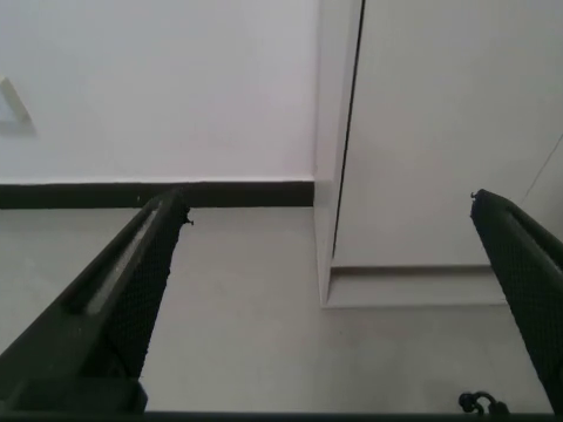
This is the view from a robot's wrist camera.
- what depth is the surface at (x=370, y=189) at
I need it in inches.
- 20.3 in
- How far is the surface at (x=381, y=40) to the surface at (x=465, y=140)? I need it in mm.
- 174 mm
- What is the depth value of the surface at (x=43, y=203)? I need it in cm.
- 90.9 cm
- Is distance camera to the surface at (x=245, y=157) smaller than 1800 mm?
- yes
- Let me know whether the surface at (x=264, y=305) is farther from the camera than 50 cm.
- yes
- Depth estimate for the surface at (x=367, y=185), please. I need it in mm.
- 513 mm
